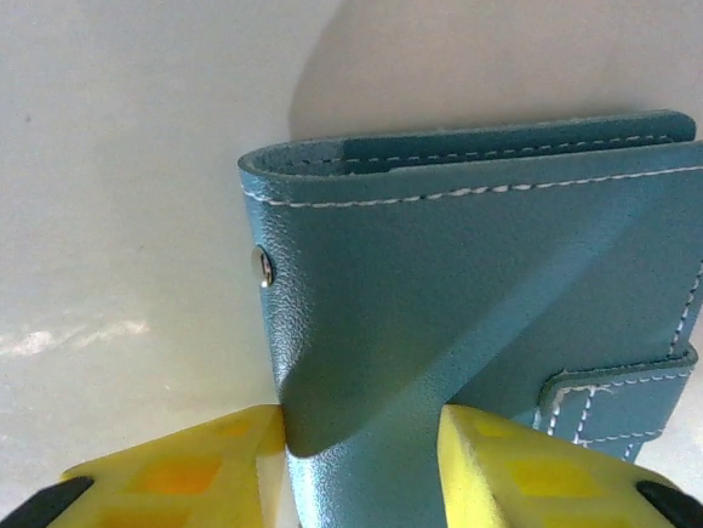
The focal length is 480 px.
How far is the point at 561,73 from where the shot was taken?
7.8 cm

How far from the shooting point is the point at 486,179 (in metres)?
0.071

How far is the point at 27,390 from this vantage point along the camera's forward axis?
3.48 inches

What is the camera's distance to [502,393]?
9.2cm

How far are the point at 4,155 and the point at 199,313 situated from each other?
1.51 inches

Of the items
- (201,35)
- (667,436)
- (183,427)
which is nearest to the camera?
(201,35)

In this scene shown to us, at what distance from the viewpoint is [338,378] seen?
0.279 feet

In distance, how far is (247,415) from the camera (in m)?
0.085

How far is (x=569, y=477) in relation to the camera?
0.226ft

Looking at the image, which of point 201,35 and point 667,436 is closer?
point 201,35

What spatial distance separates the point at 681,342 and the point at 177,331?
9.9cm

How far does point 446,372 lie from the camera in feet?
0.286

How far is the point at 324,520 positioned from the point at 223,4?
0.100 m

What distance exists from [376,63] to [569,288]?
1.98 inches

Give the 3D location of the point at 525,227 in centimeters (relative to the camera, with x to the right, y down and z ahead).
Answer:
(2.8, -0.6, 7.6)

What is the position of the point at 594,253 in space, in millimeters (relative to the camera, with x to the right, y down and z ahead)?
(42, -2, 81)

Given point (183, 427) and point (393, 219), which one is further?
point (183, 427)
